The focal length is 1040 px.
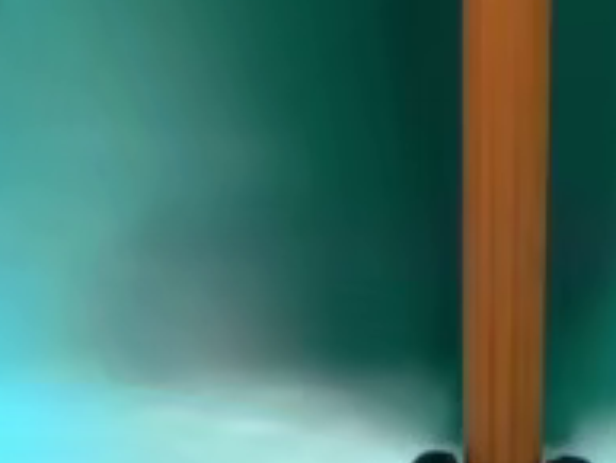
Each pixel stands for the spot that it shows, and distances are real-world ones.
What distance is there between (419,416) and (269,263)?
2.2 centimetres

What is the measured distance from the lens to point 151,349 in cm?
10.9

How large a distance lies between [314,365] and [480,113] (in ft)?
0.102

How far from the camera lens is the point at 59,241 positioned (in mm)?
106

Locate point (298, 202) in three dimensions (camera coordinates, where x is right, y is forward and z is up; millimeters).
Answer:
(0, 101, 3)

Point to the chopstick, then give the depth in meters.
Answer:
(505, 46), 0.090 meters

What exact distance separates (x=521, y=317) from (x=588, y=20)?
0.029m

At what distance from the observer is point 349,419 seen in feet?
0.355

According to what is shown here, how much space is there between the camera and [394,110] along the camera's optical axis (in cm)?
9.6

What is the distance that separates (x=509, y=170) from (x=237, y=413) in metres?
0.038

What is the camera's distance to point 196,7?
0.095 m

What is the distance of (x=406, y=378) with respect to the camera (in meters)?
0.106

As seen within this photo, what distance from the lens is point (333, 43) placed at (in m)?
0.094

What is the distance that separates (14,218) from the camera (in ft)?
0.348

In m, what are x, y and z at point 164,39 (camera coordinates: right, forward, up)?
(-0.013, 0.097, 0.017)
